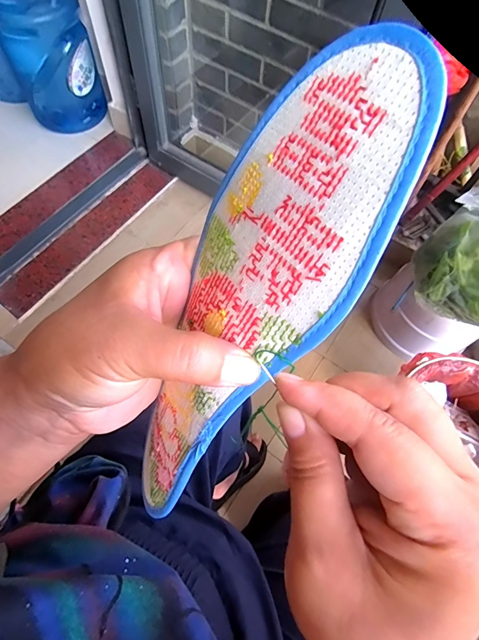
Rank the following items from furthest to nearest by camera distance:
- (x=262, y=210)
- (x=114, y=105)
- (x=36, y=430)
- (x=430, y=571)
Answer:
(x=114, y=105), (x=36, y=430), (x=262, y=210), (x=430, y=571)

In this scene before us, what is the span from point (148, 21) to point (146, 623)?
121.1 cm

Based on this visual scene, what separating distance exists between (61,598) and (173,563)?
134mm

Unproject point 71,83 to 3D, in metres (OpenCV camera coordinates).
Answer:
(-0.561, -0.789, 1.203)

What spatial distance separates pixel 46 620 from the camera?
18.1 cm

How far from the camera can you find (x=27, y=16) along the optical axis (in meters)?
1.038

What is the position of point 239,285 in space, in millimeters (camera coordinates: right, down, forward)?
(0, -14, 147)

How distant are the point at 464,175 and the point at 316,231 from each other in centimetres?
120.7

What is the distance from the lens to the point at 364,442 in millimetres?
122

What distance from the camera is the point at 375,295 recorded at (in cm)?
112.6

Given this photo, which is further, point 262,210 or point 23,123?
point 23,123

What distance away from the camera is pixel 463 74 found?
0.822 metres

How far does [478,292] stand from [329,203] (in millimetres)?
800

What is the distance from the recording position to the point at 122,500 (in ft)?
1.060

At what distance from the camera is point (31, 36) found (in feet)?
3.536

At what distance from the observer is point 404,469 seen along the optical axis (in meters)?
0.114

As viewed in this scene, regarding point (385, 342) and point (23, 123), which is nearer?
point (385, 342)

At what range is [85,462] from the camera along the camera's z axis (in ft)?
1.269

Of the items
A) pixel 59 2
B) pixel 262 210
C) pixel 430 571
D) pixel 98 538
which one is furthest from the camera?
pixel 59 2

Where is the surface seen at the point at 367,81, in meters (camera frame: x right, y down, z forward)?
(0.039, -0.073, 0.110)

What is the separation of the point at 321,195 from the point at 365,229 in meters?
0.020

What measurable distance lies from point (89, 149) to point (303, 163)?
148.6cm

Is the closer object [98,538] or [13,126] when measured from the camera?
[98,538]
